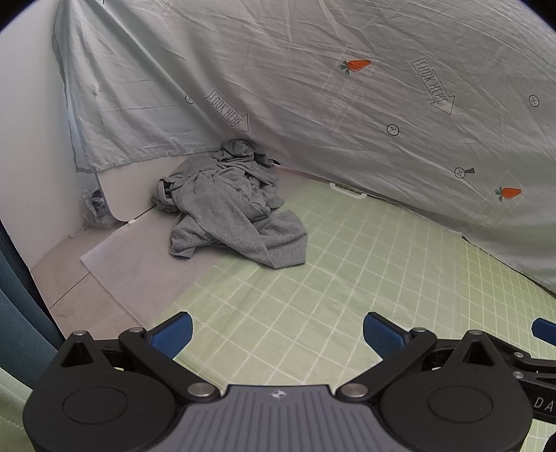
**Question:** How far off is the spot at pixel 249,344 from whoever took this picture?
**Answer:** 12.5 in

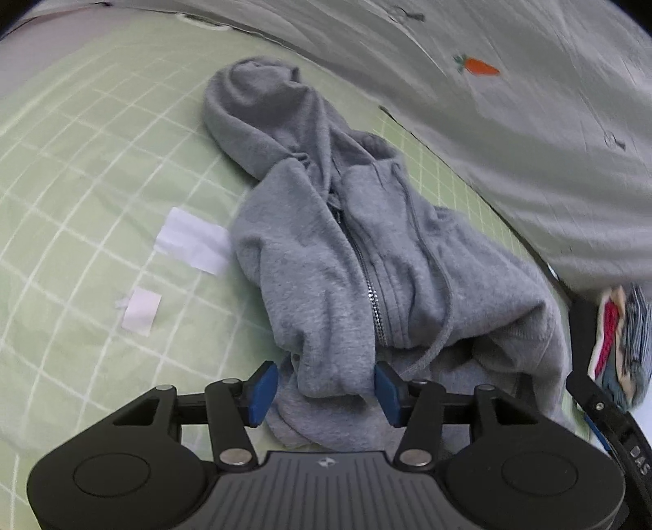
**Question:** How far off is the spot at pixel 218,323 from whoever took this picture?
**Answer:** 7.2 in

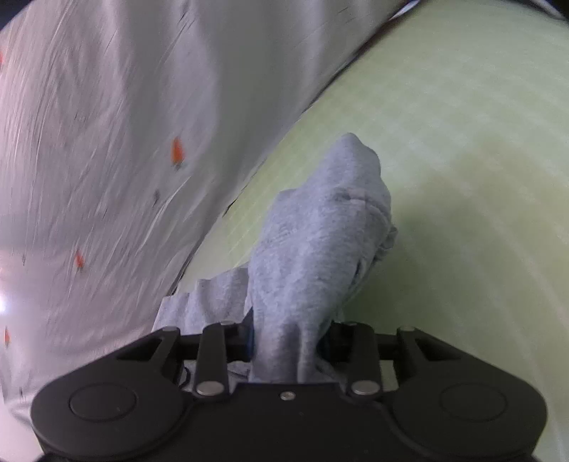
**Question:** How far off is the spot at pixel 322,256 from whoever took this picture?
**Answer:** 3.8 in

